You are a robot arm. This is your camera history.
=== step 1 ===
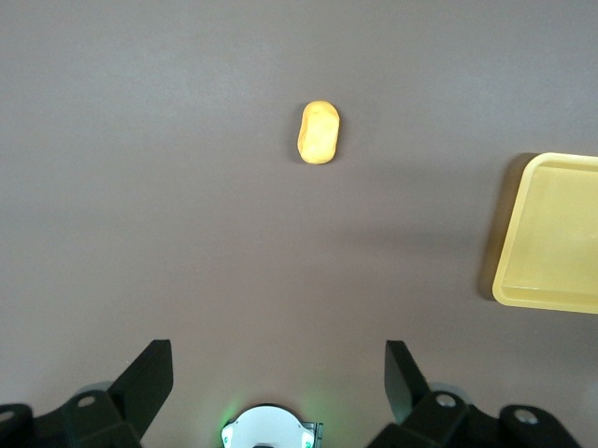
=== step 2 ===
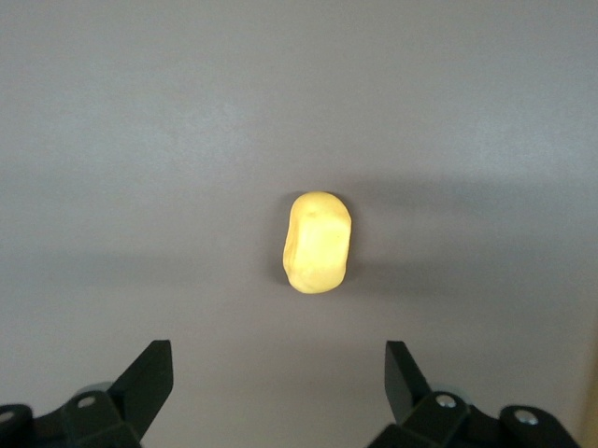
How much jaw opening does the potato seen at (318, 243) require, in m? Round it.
0.06 meters

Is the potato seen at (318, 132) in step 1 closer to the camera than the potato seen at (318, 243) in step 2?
no

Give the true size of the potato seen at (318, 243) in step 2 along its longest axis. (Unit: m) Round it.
0.09 meters

